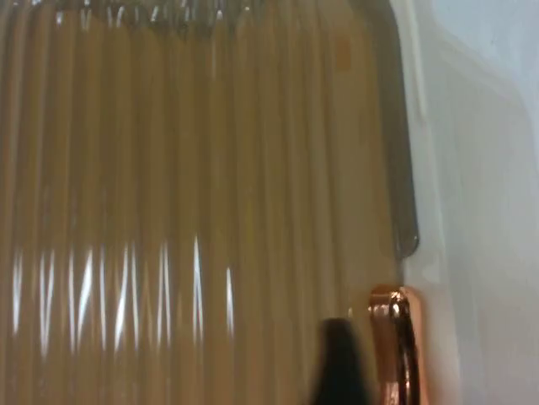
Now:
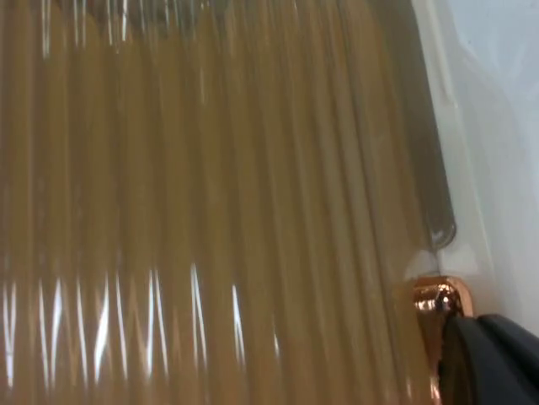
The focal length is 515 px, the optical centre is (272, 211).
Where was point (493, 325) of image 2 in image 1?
on the gripper
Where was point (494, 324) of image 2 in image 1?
on the gripper
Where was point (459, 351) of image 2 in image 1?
on the gripper
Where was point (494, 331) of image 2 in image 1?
on the gripper
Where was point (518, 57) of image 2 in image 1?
out of view
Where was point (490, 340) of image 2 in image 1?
on the gripper
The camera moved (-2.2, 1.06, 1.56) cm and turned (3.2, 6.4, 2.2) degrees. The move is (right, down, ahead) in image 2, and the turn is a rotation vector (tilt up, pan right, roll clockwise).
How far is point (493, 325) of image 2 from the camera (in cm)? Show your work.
Same point in image 1: it moves with the camera, so can't triangulate
Depth ≈ 11.1 cm
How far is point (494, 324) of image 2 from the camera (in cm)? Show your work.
Same point in image 1: it moves with the camera, so can't triangulate
Depth ≈ 11.1 cm
